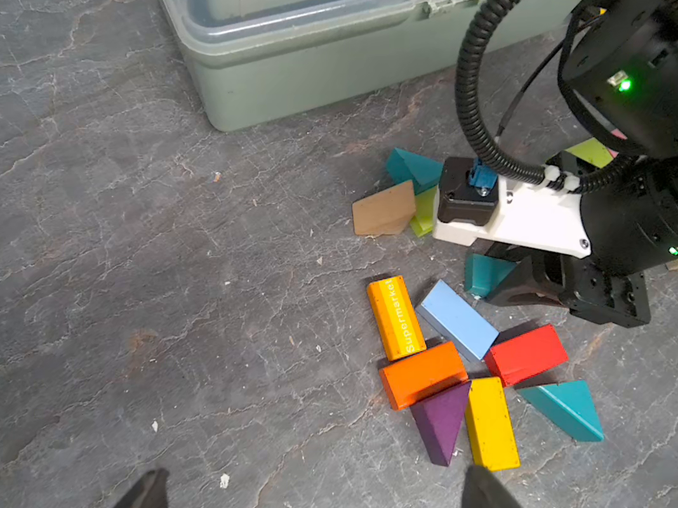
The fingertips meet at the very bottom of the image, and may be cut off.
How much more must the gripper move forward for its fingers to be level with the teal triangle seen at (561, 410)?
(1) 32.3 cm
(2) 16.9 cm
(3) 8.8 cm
2
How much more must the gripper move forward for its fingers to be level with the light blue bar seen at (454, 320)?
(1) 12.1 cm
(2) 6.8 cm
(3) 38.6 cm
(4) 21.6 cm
4
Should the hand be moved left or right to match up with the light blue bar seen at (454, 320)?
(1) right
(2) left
1
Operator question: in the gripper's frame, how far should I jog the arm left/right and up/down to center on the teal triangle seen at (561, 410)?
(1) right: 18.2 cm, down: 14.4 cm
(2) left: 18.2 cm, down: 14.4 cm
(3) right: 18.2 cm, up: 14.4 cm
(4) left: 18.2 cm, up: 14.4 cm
1
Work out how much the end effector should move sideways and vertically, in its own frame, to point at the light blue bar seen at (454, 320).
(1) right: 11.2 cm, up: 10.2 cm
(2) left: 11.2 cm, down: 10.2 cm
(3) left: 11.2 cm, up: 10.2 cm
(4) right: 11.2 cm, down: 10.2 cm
4
